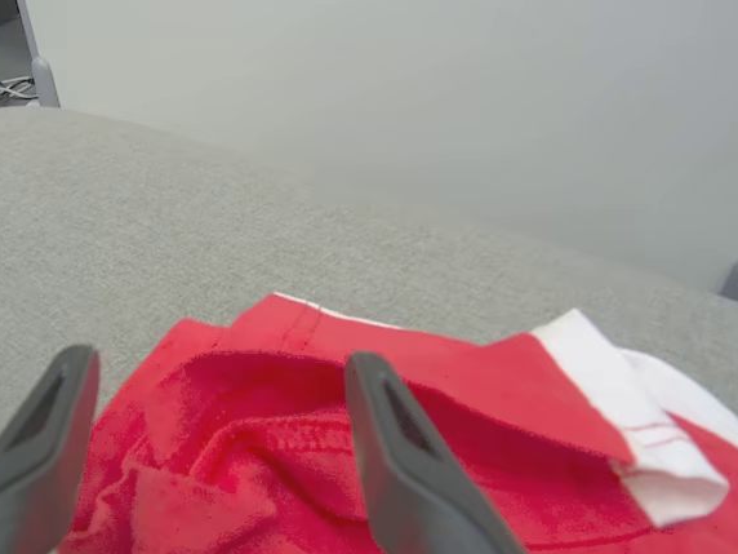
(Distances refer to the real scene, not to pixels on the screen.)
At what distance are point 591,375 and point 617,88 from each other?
43.9 centimetres

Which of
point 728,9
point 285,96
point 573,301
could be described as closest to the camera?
point 573,301

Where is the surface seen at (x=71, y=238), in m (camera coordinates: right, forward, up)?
(-0.151, 0.300, 0.022)

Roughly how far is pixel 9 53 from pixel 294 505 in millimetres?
1934

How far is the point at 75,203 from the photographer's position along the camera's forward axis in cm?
33.3

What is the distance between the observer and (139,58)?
2.676 feet

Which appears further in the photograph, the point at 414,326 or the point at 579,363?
the point at 414,326

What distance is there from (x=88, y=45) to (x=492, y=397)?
908 millimetres

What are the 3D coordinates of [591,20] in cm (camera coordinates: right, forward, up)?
(16.2, 53.4, 19.3)

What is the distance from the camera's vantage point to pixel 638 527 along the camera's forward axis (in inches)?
5.56

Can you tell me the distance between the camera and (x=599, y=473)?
0.14 m

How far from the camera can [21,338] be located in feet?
0.76

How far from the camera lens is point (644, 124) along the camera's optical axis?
550 mm

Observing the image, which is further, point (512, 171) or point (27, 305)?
point (512, 171)

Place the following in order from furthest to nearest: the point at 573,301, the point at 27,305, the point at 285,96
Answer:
the point at 285,96
the point at 573,301
the point at 27,305

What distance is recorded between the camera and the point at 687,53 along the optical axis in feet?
1.69

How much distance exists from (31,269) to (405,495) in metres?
0.26

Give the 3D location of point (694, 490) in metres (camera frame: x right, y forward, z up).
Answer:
(0.067, 0.145, -0.045)

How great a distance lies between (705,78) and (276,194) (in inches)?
13.28

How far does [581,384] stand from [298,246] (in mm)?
175

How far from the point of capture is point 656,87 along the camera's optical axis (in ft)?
1.75

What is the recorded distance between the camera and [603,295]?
0.30 metres
